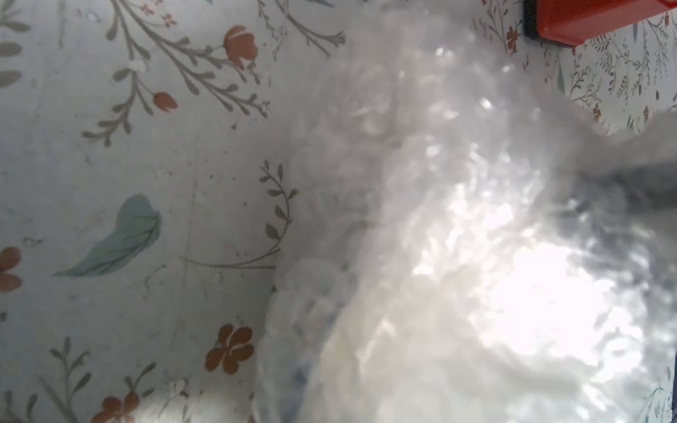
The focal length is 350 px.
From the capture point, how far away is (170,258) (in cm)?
10.0

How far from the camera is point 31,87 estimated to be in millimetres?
76

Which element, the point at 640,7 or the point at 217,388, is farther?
the point at 640,7

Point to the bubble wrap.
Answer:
(476, 273)

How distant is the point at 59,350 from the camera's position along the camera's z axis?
0.274 ft

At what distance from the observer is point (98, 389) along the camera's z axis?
3.55 inches

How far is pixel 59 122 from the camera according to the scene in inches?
3.15

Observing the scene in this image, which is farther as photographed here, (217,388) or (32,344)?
(217,388)

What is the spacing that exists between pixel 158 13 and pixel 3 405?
0.10 metres

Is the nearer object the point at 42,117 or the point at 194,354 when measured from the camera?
the point at 42,117

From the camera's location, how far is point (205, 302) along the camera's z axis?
108 mm

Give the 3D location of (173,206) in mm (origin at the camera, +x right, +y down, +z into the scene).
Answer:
(-50, -1, 99)

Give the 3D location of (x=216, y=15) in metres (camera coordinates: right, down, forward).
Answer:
(-0.038, -0.057, 0.103)

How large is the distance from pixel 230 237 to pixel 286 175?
0.095 ft

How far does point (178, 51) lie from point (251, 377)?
4.05 inches

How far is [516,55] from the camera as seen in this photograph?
217 millimetres

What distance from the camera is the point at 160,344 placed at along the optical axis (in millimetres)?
100

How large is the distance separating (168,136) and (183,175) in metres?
0.01
